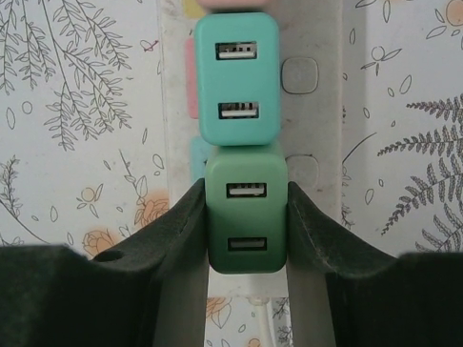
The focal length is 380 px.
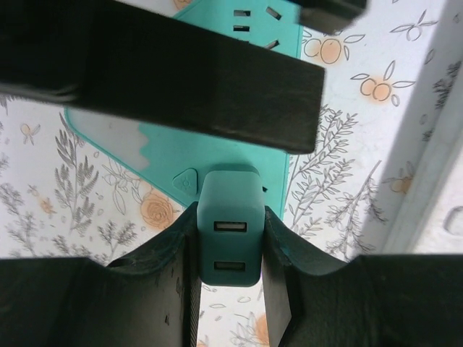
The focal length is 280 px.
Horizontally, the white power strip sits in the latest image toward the right.
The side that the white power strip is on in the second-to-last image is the right.
